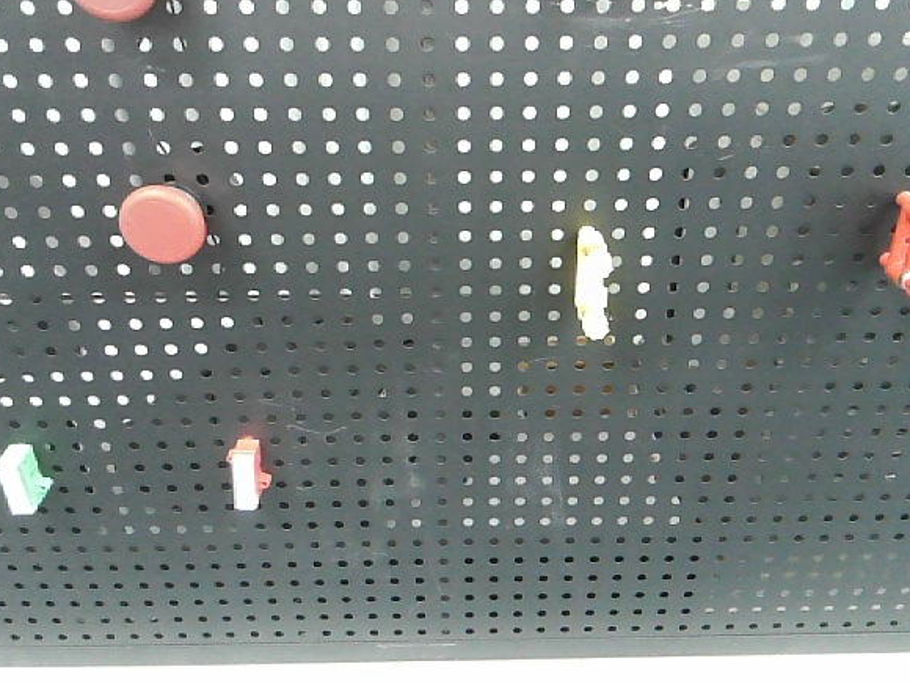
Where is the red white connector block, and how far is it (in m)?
(250, 478), 0.438 m
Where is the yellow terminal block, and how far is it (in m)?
(592, 294), 0.367 m
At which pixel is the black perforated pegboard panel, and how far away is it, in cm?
(344, 289), 40.5 cm
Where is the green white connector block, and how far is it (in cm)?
(24, 482), 43.1 cm
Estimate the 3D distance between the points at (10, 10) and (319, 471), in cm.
27.9
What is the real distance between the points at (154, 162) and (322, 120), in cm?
8.6
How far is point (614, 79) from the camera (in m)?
0.361
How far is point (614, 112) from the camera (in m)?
0.367
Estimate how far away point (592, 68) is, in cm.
35.8
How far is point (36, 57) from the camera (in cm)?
34.8
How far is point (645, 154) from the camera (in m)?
0.377
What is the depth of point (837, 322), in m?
0.426
